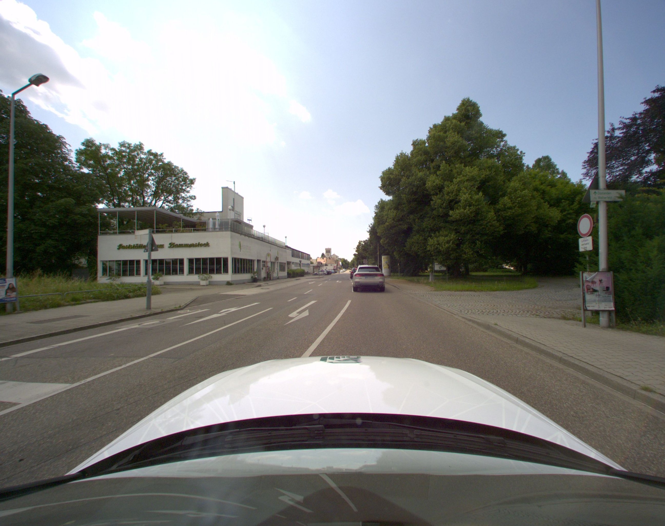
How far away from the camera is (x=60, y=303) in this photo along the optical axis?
10.8 meters

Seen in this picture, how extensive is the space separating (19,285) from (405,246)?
25.3m

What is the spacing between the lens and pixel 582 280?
5.72 meters

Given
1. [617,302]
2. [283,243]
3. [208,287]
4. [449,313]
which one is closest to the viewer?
[617,302]

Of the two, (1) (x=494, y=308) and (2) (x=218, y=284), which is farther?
(2) (x=218, y=284)

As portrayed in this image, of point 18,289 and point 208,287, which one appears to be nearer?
point 18,289

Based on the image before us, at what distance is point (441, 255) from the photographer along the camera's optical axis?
19452mm

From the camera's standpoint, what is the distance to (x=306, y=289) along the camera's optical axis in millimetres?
19386

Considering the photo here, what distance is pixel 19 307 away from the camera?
9574mm

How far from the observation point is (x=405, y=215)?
23103mm

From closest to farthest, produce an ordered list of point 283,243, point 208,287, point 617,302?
point 617,302
point 208,287
point 283,243

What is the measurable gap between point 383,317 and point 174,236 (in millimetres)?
23276

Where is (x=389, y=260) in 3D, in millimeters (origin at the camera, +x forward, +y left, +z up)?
(44170, -9339, 218)

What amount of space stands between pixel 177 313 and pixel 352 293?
337 inches

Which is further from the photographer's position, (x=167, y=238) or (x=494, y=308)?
(x=167, y=238)

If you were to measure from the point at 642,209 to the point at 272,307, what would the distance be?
1095 cm

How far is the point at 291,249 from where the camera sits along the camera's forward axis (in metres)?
67.3

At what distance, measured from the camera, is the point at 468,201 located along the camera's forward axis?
1766cm

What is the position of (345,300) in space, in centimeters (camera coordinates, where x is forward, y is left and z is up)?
(1125, -37, -173)

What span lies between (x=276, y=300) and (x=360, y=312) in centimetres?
560

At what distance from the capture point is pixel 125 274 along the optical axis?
26.4 m

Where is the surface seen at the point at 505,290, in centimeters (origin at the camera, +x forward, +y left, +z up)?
(1485, -1003, -169)

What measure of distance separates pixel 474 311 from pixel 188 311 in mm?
10533
